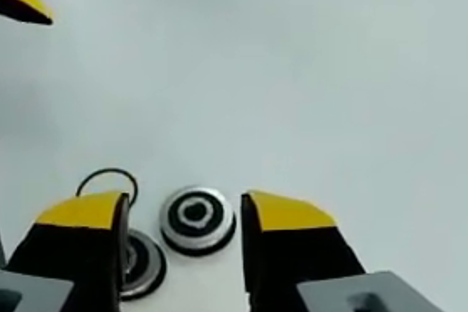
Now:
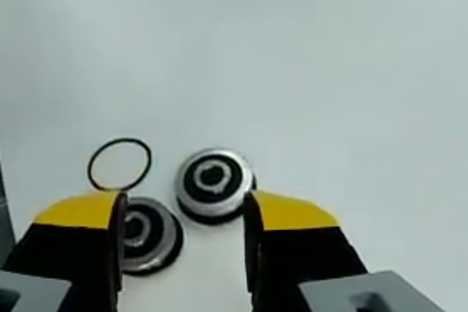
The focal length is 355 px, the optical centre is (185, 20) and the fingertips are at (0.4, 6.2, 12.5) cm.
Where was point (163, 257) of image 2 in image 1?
[149, 285]
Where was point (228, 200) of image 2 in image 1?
[211, 235]
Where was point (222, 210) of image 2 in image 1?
[204, 244]
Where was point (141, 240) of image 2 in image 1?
[128, 268]
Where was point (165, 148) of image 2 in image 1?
[150, 182]
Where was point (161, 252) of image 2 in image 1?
[147, 280]
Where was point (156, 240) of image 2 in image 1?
[142, 269]
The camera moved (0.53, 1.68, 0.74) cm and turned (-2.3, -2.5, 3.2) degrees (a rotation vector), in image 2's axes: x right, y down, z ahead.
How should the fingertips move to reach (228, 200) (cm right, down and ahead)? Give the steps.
Same point in image 1: (211, 235)
Lens distortion: too large to triangulate
Estimated depth ≈ 15.8 cm
Right of the camera ≈ 2.1 cm
Down from the camera ≈ 8.8 cm
Offset = (right, down, depth) - fingertips = (2.1, 8.8, 15.8) - (0.4, 6.2, 12.5) = (1.7, 2.6, 3.3) cm
Would closing now pinch that exact spot? no
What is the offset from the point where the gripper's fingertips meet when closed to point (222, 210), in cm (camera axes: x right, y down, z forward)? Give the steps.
Same point in image 1: (204, 244)
Lens distortion: too large to triangulate
Estimated depth ≈ 15.5 cm
Right of the camera ≈ 1.8 cm
Down from the camera ≈ 9.3 cm
Offset = (right, down, depth) - fingertips = (1.8, 9.3, 15.5) - (0.4, 6.2, 12.5) = (1.4, 3.1, 3.0) cm
Would closing now pinch that exact spot? no
